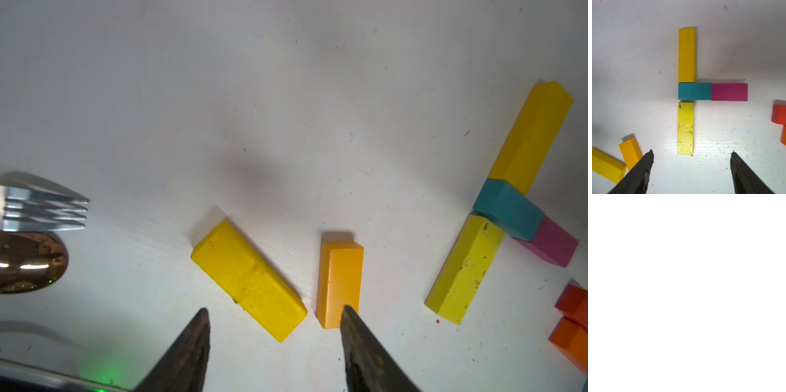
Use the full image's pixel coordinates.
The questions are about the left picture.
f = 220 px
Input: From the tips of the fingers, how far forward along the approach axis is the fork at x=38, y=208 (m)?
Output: About 0.05 m.
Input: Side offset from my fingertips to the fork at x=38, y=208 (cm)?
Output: 14 cm to the left.
